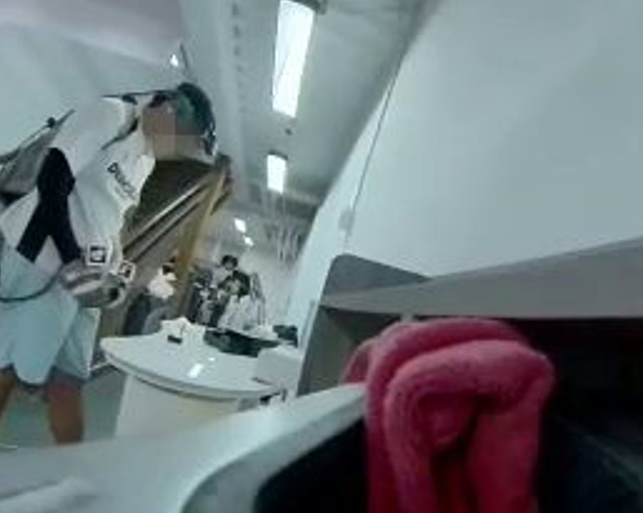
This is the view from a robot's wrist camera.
When the spot at (x=471, y=266) and the spot at (x=268, y=339) are compared by distance to the camera, the closer is the spot at (x=471, y=266).
The range from the camera to the spot at (x=621, y=83) is 19.1 cm.
The depth at the spot at (x=231, y=203) is 418.9 cm.
The spot at (x=268, y=233) appears at a camera distance of 397.0 cm.
Seen from the camera, the spot at (x=221, y=414) lies further off than the spot at (x=298, y=444) by about 86.5 cm.
